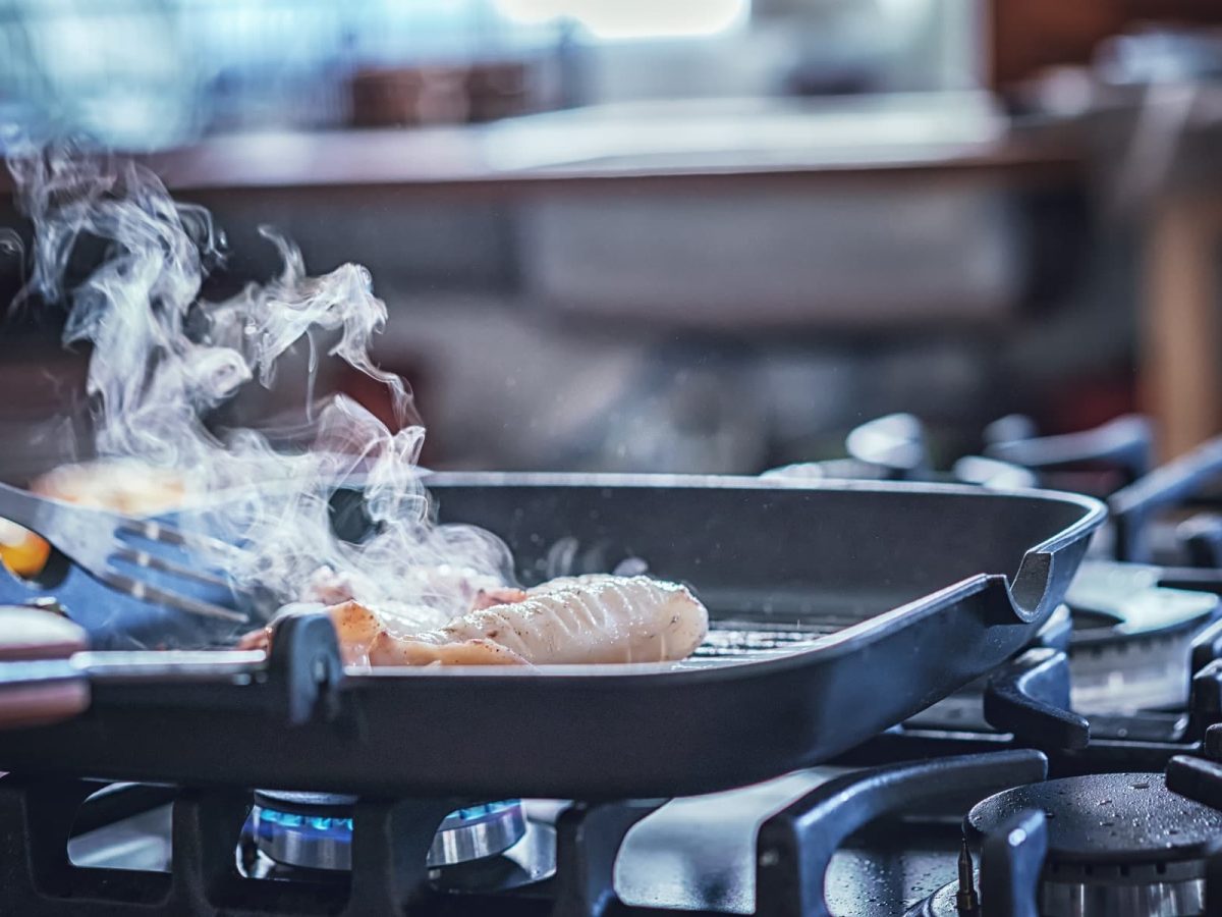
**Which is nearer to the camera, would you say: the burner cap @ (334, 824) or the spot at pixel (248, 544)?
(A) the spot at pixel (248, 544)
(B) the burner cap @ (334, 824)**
B

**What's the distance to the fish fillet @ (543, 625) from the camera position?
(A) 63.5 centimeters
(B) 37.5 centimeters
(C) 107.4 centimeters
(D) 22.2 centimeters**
A

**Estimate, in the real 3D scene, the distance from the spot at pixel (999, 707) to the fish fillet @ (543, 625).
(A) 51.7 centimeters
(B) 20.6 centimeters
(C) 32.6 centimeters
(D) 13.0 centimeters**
D

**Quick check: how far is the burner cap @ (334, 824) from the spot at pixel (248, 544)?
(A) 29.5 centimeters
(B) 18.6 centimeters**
B

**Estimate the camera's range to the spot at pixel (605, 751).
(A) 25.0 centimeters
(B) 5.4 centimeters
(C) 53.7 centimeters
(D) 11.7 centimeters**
C

